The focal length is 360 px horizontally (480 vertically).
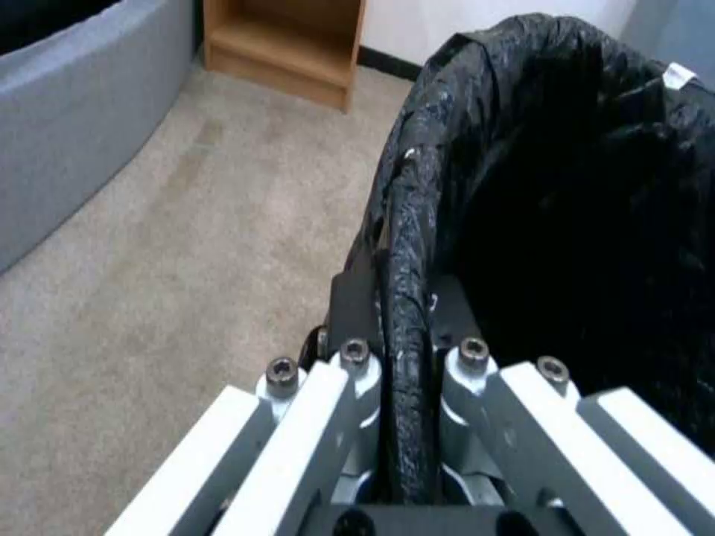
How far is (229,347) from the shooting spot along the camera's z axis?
52.0cm

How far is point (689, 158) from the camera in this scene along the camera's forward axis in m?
0.171

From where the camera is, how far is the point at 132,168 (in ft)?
2.252

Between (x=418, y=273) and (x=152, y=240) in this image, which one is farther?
(x=152, y=240)

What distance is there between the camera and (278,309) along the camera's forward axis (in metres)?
0.579

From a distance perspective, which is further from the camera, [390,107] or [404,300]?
[390,107]

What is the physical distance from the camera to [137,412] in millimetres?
440

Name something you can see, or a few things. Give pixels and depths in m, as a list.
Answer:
- trash bin (567, 193): 0.194 m

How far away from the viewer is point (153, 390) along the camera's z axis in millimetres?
460

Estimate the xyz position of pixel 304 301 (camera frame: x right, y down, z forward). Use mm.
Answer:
(-88, 42, 602)

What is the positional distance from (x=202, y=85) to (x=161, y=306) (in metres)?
0.564

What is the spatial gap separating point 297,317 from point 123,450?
26.0 cm

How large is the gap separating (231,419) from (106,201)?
695 mm

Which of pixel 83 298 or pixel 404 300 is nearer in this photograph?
pixel 404 300

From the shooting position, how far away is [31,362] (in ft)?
1.453

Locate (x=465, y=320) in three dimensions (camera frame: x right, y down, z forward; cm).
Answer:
(2.9, 1.1, 9.7)

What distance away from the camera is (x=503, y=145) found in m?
0.160
